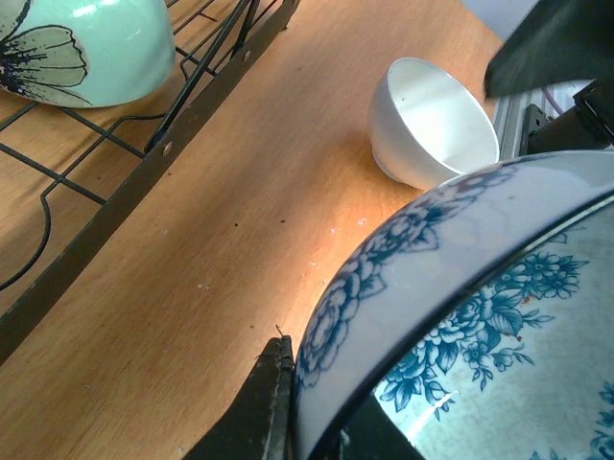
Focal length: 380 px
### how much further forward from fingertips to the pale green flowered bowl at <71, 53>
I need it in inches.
5.0 in or so.

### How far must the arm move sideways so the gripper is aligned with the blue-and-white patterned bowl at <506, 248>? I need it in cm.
Roughly 2.6 cm right.

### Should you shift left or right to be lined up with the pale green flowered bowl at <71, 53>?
Left!

